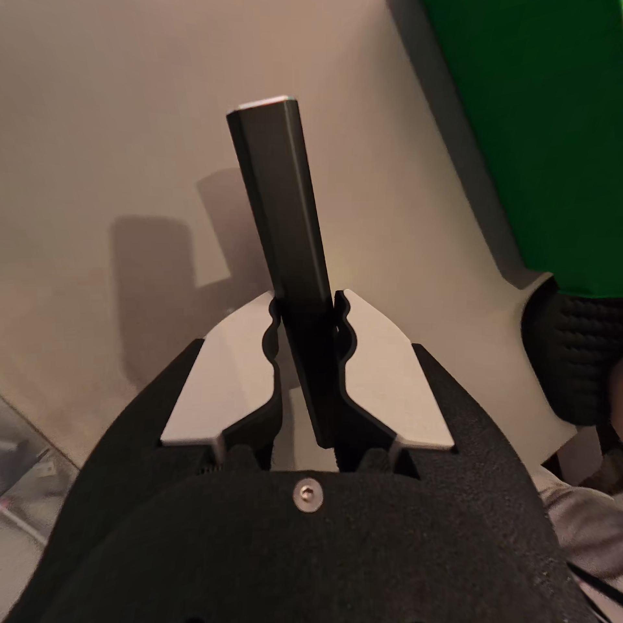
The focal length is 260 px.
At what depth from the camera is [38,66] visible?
0.503 ft

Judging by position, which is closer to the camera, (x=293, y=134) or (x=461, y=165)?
(x=293, y=134)

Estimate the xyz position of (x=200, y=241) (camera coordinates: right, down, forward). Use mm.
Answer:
(-80, -50, 189)

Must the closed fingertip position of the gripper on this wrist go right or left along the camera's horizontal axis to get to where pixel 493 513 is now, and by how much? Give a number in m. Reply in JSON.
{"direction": "right", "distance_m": 0.036}

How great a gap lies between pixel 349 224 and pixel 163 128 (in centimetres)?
14.3

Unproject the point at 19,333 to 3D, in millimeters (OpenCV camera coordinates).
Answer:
(-195, 14, 174)

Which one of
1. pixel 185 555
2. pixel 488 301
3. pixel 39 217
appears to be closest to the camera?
pixel 185 555

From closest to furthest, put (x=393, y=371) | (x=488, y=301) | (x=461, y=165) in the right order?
(x=393, y=371), (x=461, y=165), (x=488, y=301)

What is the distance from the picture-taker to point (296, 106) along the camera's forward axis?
8.8 cm

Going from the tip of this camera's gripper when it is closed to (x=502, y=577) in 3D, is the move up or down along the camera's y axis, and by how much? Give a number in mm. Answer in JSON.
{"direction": "down", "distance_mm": 49}

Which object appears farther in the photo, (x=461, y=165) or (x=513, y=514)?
(x=461, y=165)

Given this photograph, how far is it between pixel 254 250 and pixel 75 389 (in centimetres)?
16.3

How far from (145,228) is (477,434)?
21.2 centimetres

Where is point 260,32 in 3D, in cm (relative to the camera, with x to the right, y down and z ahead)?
(-3.4, -18.6, 17.5)

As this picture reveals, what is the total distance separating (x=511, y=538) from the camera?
0.05 m

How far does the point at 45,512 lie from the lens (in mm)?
193

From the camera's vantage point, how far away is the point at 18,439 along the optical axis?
184 millimetres

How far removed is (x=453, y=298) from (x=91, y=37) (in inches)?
12.46

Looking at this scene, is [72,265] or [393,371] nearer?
[393,371]

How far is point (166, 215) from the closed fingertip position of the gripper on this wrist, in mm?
121

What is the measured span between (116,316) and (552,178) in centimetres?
33.1

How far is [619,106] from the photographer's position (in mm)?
140

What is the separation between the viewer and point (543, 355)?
0.26 metres

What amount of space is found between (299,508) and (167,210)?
19.6 cm

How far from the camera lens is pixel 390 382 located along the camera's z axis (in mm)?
78

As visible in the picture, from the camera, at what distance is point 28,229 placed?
0.17m

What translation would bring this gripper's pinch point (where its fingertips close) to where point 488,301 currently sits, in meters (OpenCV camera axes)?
(0.172, -0.001, 0.108)
